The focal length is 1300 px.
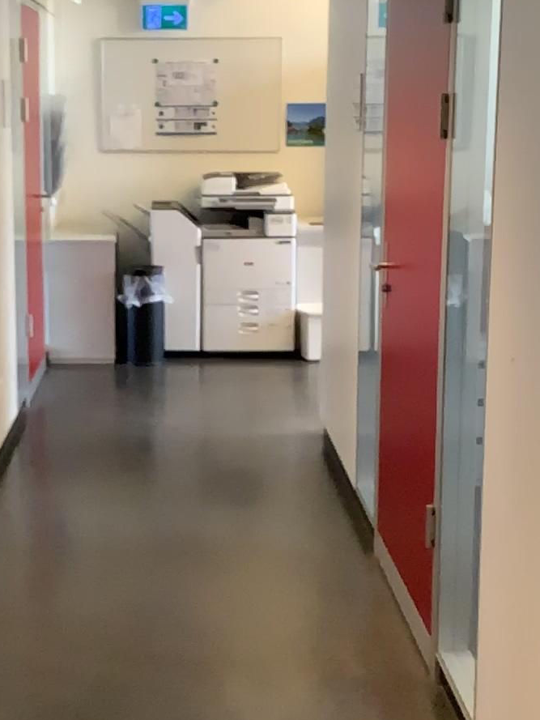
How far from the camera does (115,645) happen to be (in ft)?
12.7

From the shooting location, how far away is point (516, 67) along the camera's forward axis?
2755mm

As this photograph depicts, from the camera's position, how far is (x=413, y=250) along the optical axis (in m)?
3.71

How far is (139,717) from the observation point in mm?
3415

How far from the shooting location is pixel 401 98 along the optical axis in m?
3.65

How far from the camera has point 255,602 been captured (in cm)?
423

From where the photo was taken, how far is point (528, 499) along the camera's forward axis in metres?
2.76

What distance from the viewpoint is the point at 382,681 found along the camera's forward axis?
3.69m

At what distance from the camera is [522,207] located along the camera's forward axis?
2761mm
